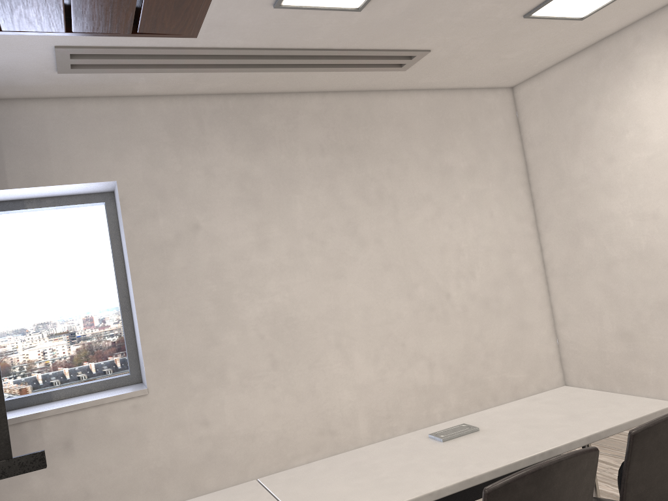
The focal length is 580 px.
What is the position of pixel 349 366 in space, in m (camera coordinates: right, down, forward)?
(0.12, 0.89, 4.48)

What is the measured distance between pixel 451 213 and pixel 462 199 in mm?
175

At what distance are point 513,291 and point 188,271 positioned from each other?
9.37 feet

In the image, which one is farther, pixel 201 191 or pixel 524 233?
pixel 524 233

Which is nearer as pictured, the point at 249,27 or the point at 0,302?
the point at 249,27

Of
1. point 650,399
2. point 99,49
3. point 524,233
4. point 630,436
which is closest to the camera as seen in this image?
point 630,436

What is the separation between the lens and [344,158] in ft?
15.2

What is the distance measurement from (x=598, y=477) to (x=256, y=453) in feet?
7.37

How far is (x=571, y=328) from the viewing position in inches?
203

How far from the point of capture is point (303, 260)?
4.42m

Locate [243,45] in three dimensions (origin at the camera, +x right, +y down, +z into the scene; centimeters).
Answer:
(-55, -124, 351)

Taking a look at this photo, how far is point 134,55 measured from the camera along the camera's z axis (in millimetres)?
3421

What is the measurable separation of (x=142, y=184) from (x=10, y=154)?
2.69ft

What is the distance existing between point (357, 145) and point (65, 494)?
3216mm

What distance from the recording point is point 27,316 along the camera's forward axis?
403 centimetres

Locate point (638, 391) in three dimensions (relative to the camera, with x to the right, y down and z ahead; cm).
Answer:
(242, 111, 459)

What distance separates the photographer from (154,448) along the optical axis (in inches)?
152

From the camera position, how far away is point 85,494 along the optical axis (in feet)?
12.1

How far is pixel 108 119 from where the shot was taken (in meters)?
3.96

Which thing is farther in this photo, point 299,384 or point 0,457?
point 299,384

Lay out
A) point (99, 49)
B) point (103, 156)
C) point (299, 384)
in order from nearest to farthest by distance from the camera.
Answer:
1. point (99, 49)
2. point (103, 156)
3. point (299, 384)

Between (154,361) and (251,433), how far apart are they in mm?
866

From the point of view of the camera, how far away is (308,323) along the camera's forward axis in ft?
14.4
